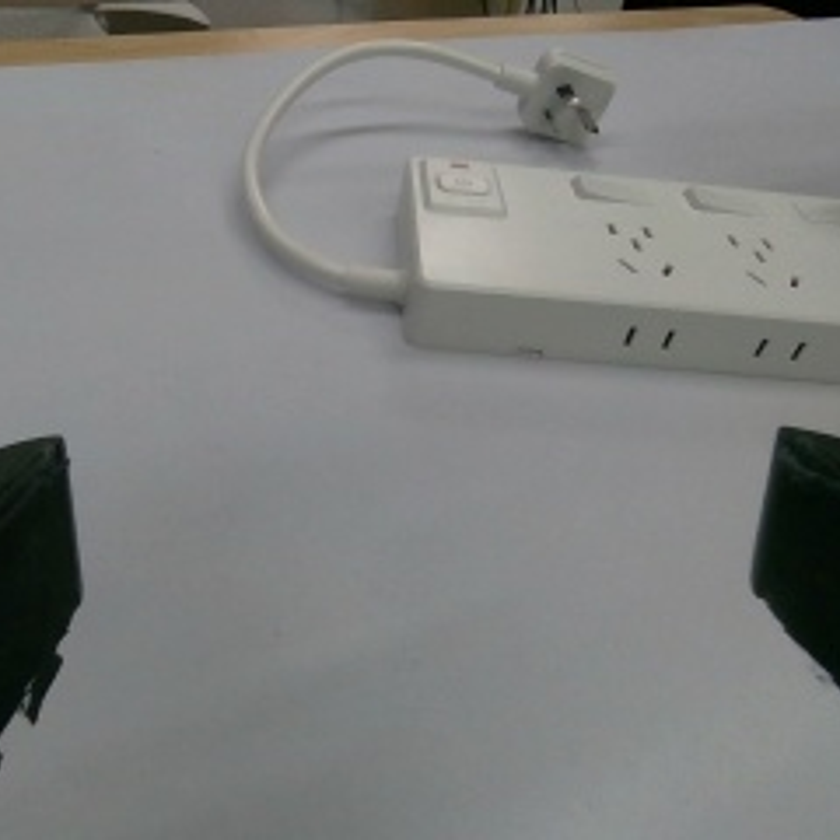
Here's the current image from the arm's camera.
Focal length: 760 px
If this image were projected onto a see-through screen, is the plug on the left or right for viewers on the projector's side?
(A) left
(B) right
B
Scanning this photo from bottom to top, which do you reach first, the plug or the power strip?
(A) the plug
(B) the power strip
B
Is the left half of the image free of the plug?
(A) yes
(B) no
A
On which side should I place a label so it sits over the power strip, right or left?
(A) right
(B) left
A
